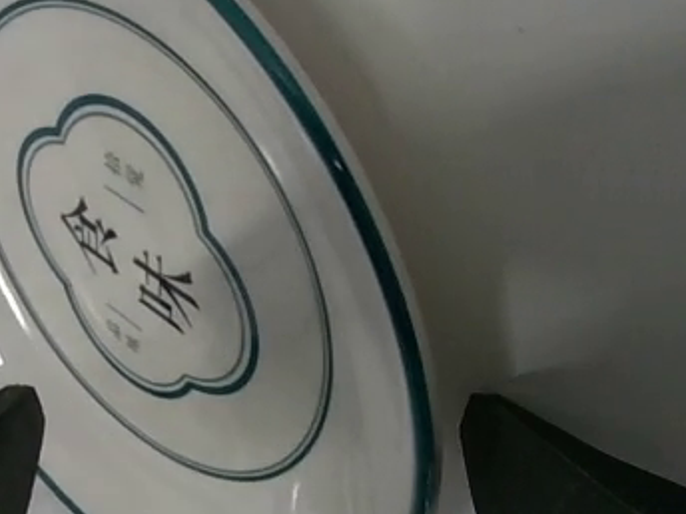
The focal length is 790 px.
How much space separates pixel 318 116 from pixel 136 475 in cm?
15.1

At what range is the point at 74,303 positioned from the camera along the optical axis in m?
0.219

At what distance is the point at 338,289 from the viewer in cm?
14.9

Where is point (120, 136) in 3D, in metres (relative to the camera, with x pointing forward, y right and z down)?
(0.171, -0.049, -0.027)

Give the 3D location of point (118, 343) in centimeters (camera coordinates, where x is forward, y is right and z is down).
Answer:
(21.2, -6.2, 2.4)

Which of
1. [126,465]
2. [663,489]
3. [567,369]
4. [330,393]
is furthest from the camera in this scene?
[126,465]

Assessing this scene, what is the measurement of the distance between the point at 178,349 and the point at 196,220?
43 millimetres

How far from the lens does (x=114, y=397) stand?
0.747 ft

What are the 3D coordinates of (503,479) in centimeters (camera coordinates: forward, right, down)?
(12.8, 2.6, 3.6)

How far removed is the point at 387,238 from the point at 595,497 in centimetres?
5.7

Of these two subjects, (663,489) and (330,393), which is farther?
(330,393)

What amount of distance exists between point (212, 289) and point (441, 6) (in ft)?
0.280

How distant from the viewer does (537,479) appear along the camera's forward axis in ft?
0.370

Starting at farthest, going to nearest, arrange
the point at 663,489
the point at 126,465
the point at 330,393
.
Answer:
the point at 126,465 → the point at 330,393 → the point at 663,489

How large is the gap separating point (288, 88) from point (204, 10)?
0.84 inches

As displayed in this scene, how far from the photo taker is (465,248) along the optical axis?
0.133 metres

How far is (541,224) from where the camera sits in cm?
12.3

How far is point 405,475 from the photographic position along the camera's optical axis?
0.158 metres

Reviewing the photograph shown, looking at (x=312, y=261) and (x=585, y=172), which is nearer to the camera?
(x=585, y=172)

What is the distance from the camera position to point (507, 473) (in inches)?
4.96

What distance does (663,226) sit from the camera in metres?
0.112

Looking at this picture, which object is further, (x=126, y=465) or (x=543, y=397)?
(x=126, y=465)
